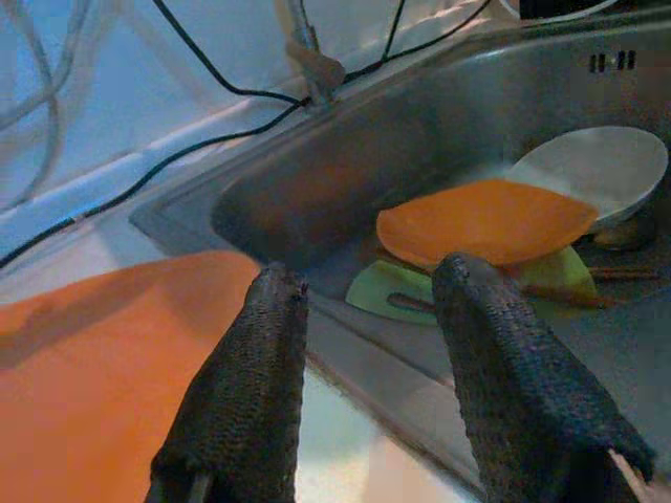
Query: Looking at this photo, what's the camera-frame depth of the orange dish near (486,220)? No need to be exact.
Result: 473 mm
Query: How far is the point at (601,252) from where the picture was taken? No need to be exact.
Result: 438 mm
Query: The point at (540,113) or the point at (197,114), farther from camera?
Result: the point at (540,113)
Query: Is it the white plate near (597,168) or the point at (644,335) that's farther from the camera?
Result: the white plate near (597,168)
